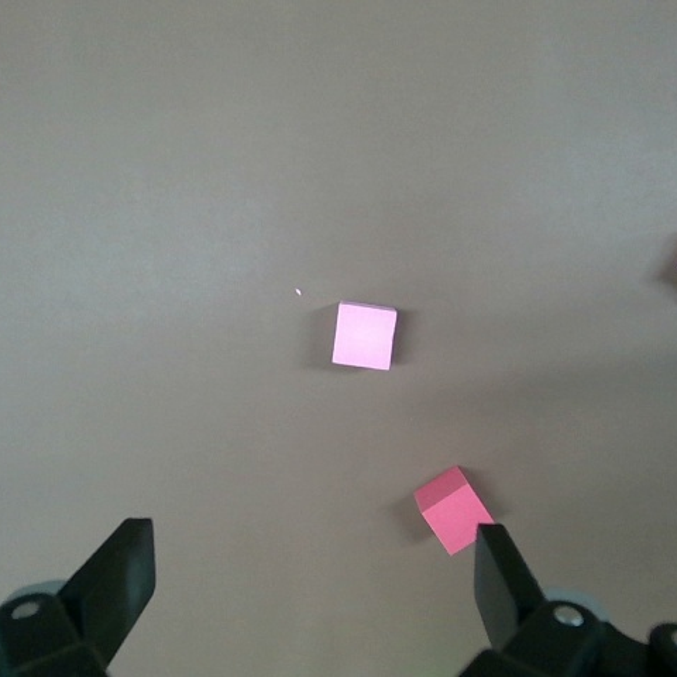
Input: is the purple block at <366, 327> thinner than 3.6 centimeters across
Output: no
